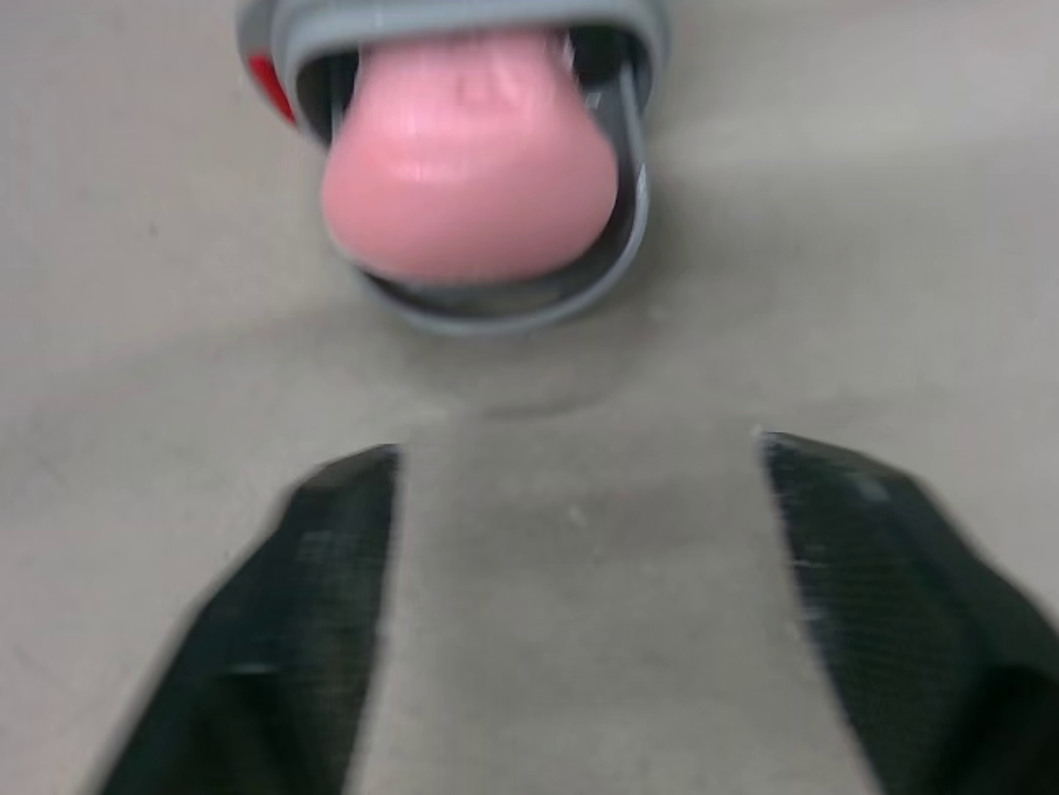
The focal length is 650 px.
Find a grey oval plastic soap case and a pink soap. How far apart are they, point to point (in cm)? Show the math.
Grey oval plastic soap case: pixel (306, 40), depth ~ 9.0 cm
Pink soap: pixel (472, 173), depth ~ 8.9 cm
Difference in the image plane ~ 3.0 cm
Depth difference = 9.0 - 8.9 = 0.1 cm
Distance = sqrt(difference in the image plane**2 + depth difference**2) = sqrt(3.0**2 + 0.1**2) = 3.0 cm
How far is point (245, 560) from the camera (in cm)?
7.0
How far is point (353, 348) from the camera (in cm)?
11.7
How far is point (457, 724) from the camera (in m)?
0.099
